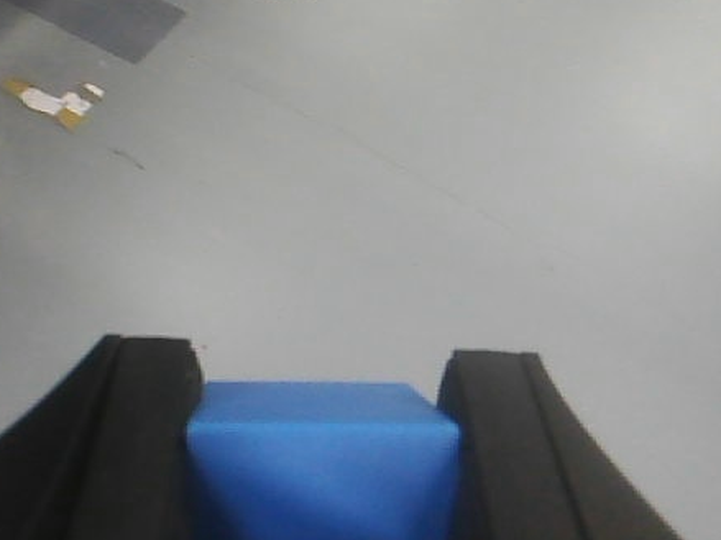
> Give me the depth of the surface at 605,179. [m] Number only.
1.46
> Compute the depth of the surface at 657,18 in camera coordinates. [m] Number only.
1.69
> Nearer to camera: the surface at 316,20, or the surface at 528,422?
surface at 528,422
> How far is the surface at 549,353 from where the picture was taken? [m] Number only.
1.29
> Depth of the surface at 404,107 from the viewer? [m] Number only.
1.46
